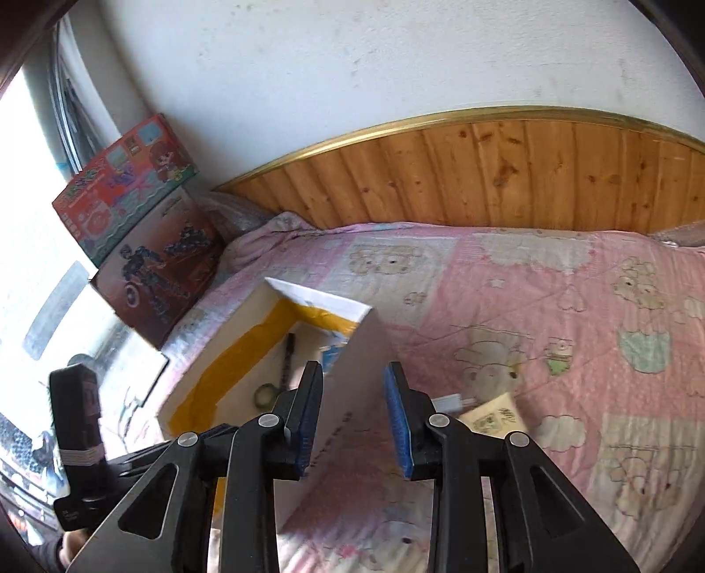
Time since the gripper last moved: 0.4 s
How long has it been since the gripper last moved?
It has been 0.4 seconds since the gripper last moved.
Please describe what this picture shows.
Black gripper fingers reach over a bed with pink cartoon bedding, where an open white box holds a few items, with colourful boxes and a bright window to the left and a wooden headboard behind.
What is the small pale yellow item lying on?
It is lying on the pink patterned bedding.
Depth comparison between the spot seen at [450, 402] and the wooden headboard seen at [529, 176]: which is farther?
wooden headboard
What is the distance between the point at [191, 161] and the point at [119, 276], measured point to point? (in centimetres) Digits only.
46.2
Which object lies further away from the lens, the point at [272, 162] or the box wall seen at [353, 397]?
point at [272, 162]
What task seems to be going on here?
Small items seem to be getting moved into or out of an open container using grippers.
